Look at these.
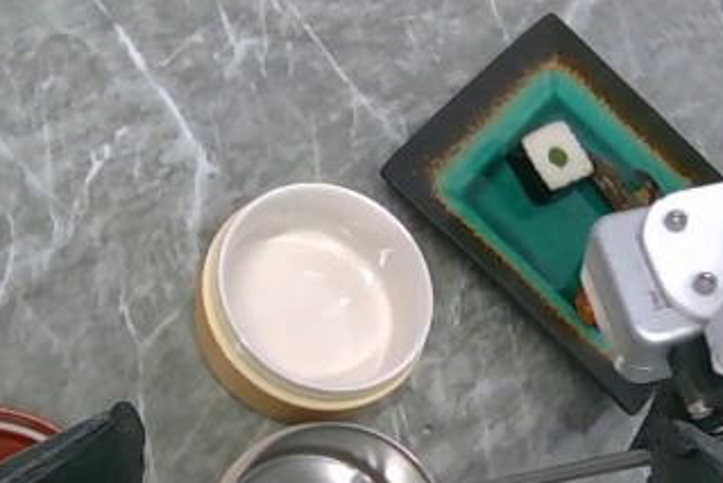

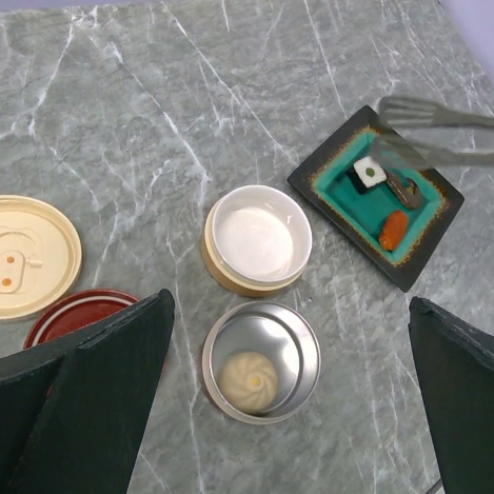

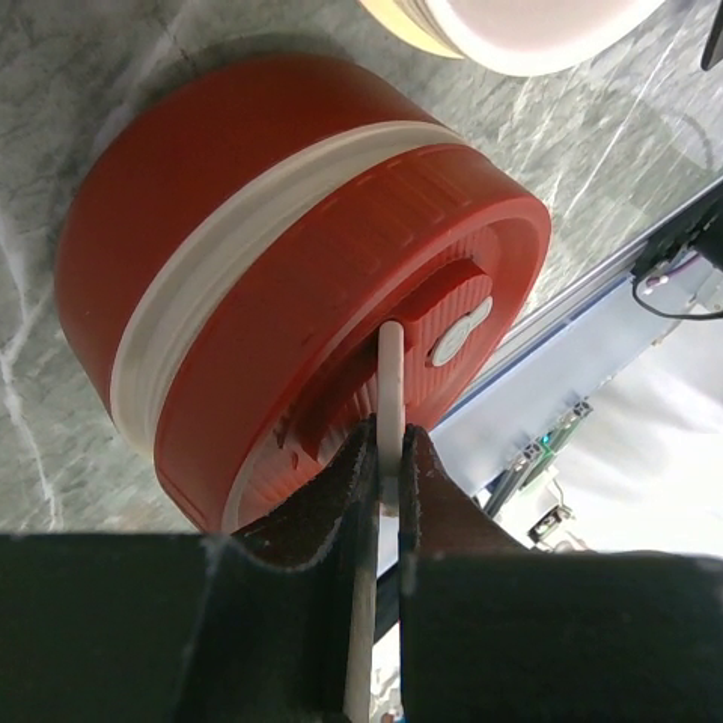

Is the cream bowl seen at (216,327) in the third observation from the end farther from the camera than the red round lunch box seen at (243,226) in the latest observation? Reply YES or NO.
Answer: YES
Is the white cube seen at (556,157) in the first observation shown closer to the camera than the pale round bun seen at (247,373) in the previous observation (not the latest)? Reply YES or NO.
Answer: NO
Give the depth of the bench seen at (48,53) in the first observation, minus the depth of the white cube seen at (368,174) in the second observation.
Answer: -7.5 cm
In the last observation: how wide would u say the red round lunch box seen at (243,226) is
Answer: 11.4 cm
